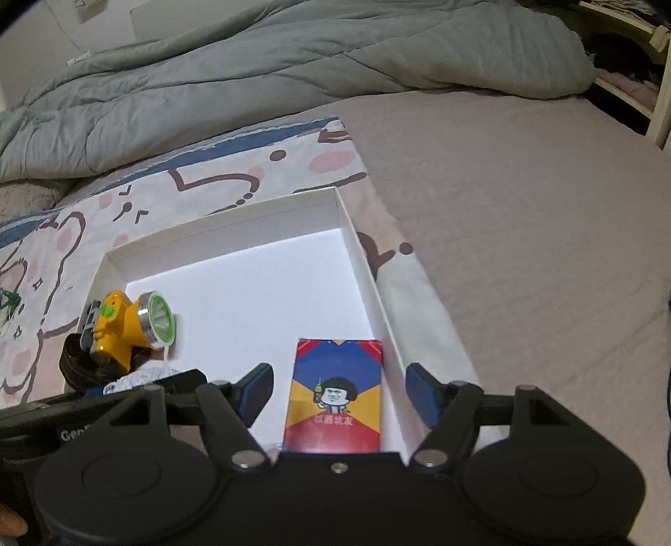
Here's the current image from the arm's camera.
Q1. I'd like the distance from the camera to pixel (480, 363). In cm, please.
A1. 23.3 cm.

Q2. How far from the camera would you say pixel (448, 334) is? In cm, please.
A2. 21.3 cm.

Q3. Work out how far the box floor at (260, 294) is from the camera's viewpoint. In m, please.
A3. 0.276 m.

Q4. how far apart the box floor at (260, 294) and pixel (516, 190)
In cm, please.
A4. 35.0 cm.

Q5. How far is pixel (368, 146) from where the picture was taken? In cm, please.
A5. 44.5 cm.

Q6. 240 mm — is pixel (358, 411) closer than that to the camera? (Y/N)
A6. Y.

